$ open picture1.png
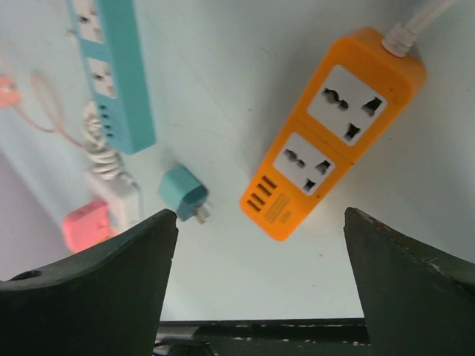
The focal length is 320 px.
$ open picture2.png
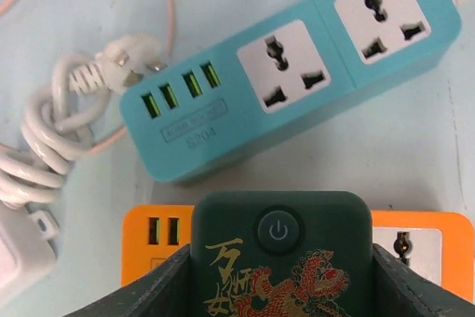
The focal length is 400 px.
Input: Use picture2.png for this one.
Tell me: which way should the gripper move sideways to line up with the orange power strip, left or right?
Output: left
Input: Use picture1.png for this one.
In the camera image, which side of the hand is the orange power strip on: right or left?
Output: right
